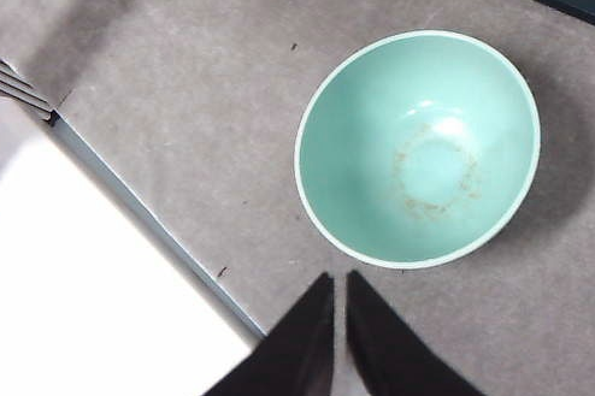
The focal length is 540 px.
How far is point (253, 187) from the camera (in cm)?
35.2
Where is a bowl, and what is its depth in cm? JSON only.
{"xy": [417, 142], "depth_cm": 31.6}
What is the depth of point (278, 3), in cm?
39.1
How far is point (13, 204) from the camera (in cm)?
43.3
